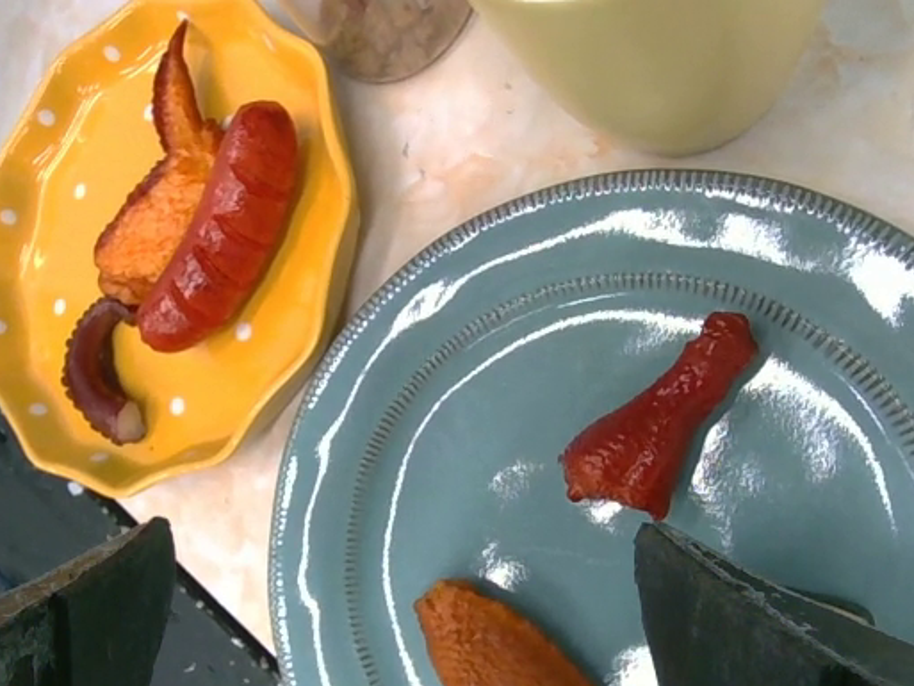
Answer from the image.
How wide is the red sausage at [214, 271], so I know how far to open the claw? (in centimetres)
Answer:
~2.9 cm
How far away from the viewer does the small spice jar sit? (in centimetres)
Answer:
~26.1 cm
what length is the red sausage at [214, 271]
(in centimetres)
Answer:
~9.0 cm
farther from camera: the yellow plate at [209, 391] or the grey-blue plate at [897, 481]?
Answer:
the yellow plate
